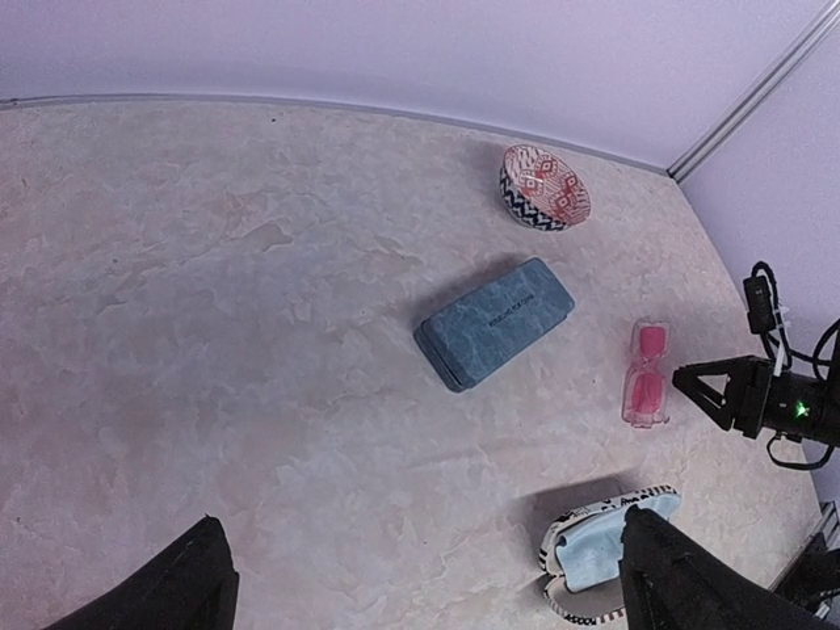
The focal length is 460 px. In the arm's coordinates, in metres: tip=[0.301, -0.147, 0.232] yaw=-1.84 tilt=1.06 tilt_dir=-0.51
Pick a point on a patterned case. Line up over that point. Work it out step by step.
Patterned case: pixel (470, 337)
Spot straight below the gripper: (294, 561)
Gap right in the picture ≈ 0.121 m
Gap up in the picture ≈ 0.175 m
Picture right, in the arm's axes = (cos(yaw), sin(yaw)) = (cos(-1.84), sin(-1.84)) = (-0.266, -0.964)
Picture up, in the arm's axes = (-sin(yaw), cos(yaw)) = (0.964, -0.266)
Move = gap right × picture right + gap up × picture up = 0.121 × (-0.266, -0.964) + 0.175 × (0.964, -0.266) = (0.137, -0.163) m
New position = tip + move = (0.301, -0.147) + (0.137, -0.163) = (0.438, -0.310) m
Distance to move = √(0.137² + (-0.163)²) = 0.213 m
Already lined up (within 0.02 m)? 0.213 ≥ 0.02, so no
